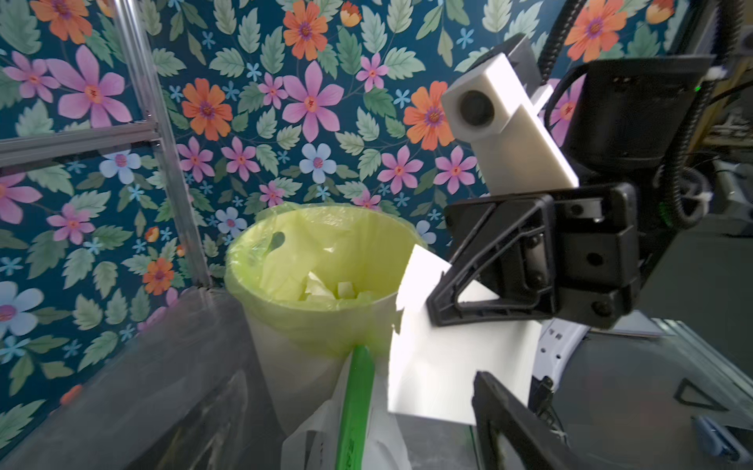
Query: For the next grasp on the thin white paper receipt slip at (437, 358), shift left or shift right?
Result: right
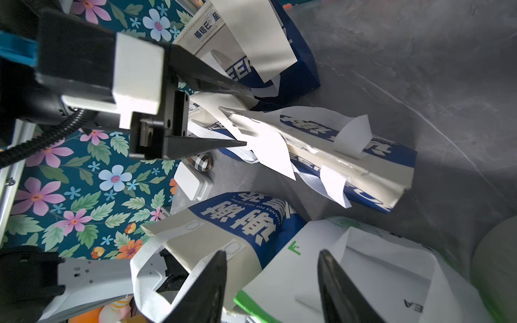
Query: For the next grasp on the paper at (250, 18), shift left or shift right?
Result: left
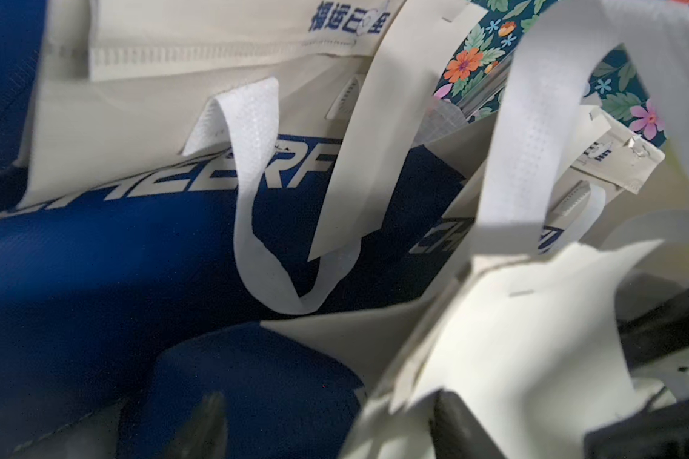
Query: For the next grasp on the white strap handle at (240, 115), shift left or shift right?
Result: left
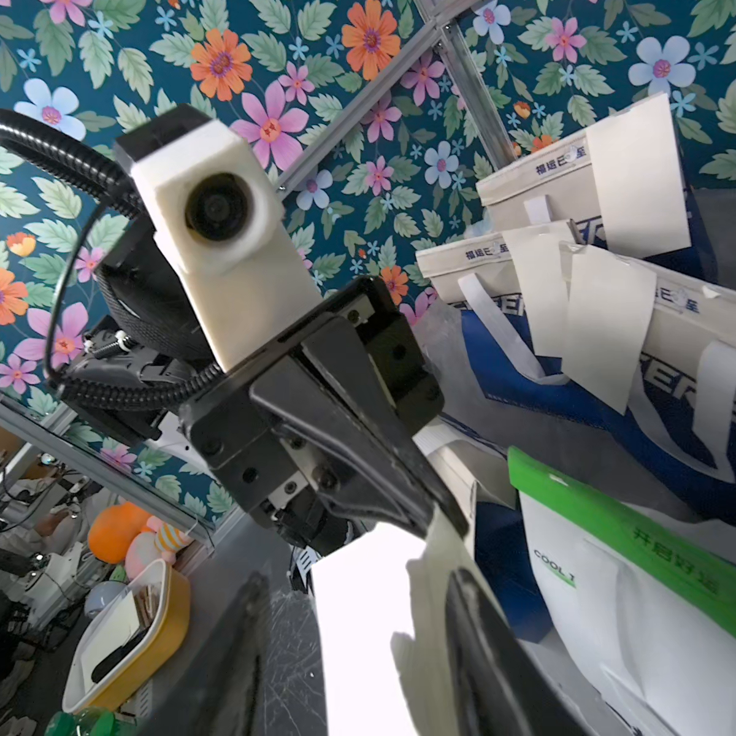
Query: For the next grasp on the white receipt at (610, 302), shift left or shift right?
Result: right
